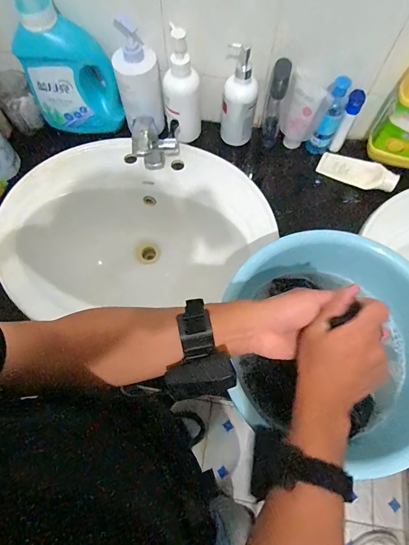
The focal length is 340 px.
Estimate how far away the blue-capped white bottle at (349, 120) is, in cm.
66.9
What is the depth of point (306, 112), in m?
0.657
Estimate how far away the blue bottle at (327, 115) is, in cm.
66.6
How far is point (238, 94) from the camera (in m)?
0.638
